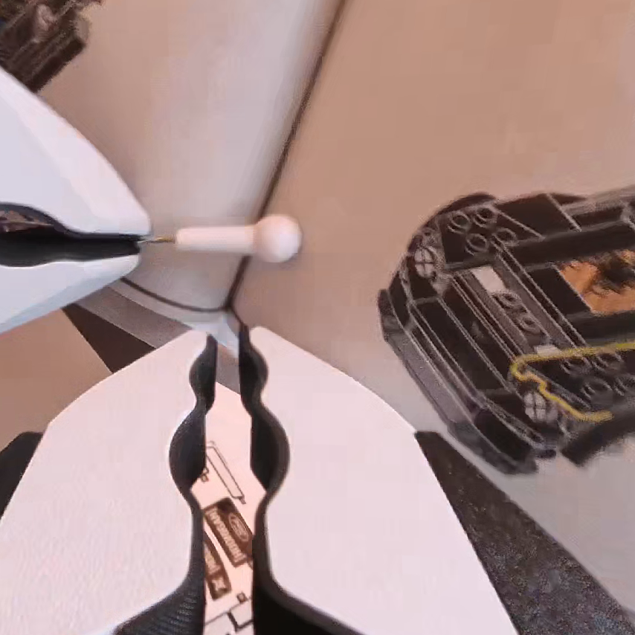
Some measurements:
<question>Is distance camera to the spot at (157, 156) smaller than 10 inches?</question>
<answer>Yes.</answer>
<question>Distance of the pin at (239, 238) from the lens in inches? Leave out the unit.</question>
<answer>5.5</answer>
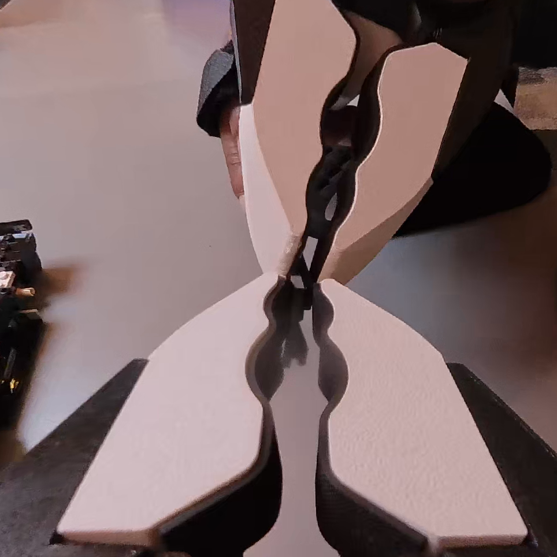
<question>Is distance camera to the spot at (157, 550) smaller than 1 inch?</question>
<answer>No.</answer>
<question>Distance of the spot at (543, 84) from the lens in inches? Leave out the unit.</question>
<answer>71.7</answer>
